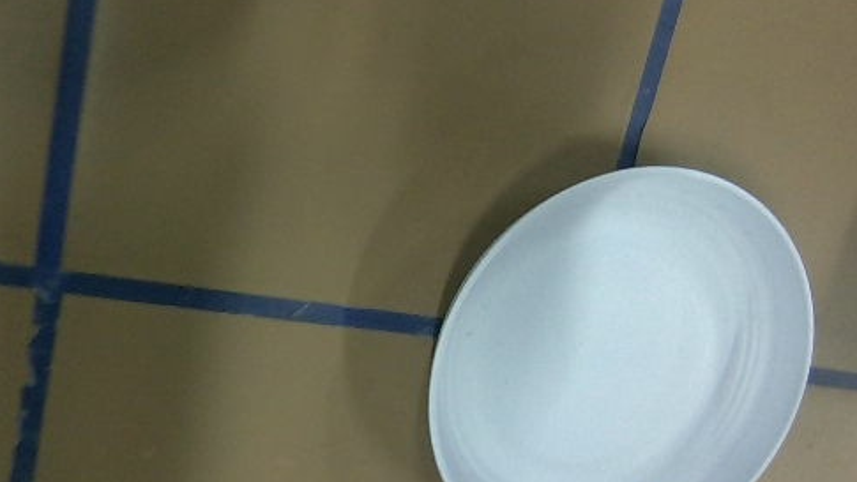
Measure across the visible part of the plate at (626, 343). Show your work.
Actual span ≈ 20.2 cm
Edge pixels: (439, 467), (800, 263)
Span in the image = √((800 - 439)² + (467 - 263)²) = 415 px
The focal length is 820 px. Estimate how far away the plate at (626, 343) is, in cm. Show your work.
Distance = focal length · actual span / span in the image = 820 · 20.2 / 415 = 39.9 cm
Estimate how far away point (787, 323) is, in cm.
41.0
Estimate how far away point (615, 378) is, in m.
0.41
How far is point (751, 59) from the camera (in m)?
0.39
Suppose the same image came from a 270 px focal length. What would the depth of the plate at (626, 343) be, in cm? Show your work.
Distance = focal length · actual span / span in the image = 270 · 20.2 / 415 = 13.1 cm
